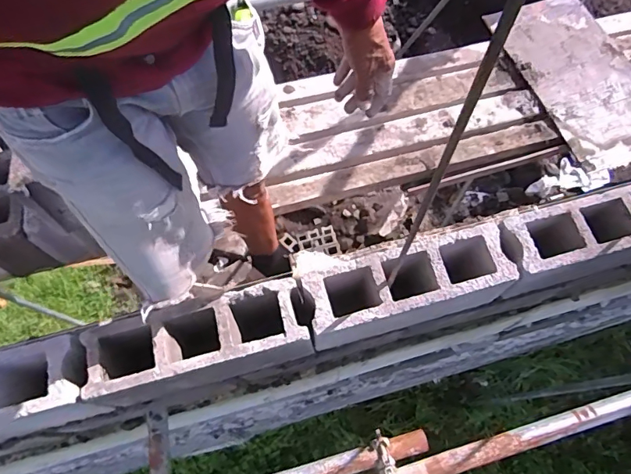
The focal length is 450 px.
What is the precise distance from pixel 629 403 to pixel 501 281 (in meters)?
0.585

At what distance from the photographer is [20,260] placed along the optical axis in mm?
1184

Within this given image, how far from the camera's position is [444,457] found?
3.523ft

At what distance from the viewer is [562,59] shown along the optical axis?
1499mm

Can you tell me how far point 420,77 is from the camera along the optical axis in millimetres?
1598

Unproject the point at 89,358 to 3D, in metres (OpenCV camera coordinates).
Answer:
(-0.410, 0.221, 0.825)

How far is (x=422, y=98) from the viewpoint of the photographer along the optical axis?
1509mm

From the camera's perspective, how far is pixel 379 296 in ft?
2.838

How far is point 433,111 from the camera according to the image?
1455 mm

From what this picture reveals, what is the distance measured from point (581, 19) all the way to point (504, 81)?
0.383 metres

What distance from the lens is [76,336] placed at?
2.774ft

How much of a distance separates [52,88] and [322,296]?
559mm

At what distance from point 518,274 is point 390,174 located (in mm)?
624

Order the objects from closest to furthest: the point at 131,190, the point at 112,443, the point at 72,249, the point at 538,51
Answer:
1. the point at 131,190
2. the point at 72,249
3. the point at 112,443
4. the point at 538,51

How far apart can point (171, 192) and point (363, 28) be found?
1.082ft

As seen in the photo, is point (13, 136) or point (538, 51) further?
point (538, 51)

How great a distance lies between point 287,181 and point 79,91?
0.967 meters

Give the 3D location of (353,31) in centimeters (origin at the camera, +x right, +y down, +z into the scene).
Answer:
(4.8, -25.8, 56.2)

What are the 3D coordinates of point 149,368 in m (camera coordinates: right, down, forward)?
(-0.297, 0.235, 0.813)

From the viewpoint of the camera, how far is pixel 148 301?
0.745 m

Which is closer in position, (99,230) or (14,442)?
(99,230)

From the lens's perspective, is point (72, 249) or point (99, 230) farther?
point (72, 249)

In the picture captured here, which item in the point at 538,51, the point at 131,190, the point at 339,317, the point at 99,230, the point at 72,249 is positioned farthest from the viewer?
the point at 538,51
